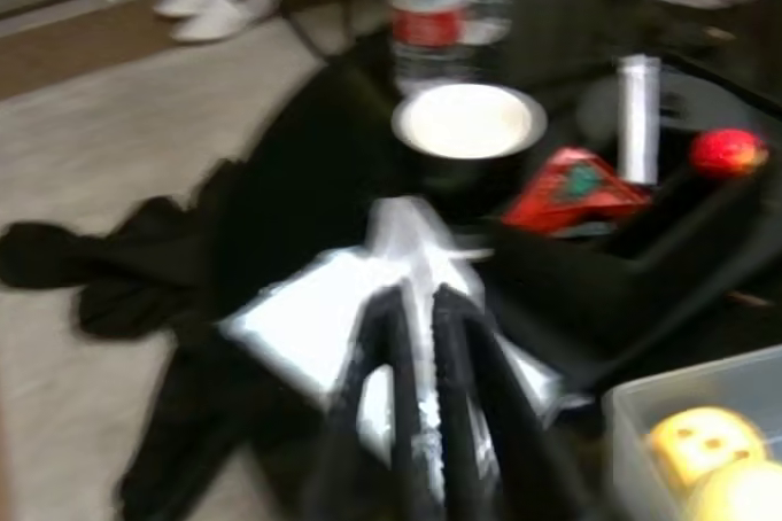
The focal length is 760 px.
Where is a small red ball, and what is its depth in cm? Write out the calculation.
Position in the image: (727, 152)
Edges: (689, 154), (767, 154)
Size in pixels = 767 − 689 = 78 px
Physical size ≈ 4.7 cm
Depth = focal length × physical size / size in pixels = 760 × 4.7 / 78 = 45.8 cm
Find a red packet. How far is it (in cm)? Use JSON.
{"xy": [572, 185], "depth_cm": 49.5}
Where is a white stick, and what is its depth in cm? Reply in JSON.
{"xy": [636, 117], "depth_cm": 53.9}
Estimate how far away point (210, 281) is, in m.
0.581
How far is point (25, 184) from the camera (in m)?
1.424
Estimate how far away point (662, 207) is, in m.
0.480
